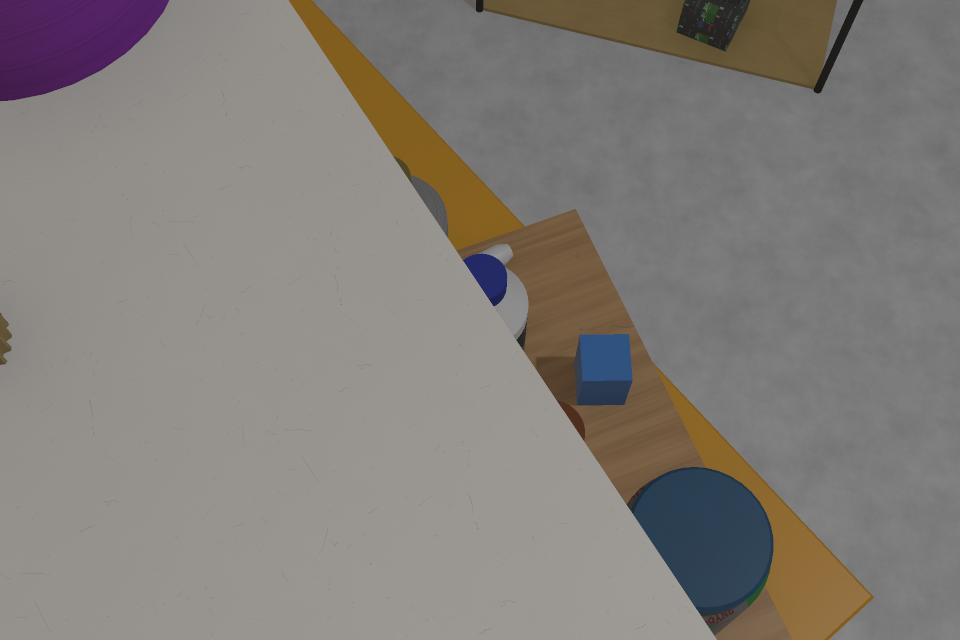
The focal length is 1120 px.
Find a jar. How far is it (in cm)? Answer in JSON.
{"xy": [708, 538], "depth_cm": 58.9}
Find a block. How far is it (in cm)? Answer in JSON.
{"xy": [603, 369], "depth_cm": 70.2}
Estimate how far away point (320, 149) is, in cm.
34.6
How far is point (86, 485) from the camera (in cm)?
30.1
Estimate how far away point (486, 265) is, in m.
0.65
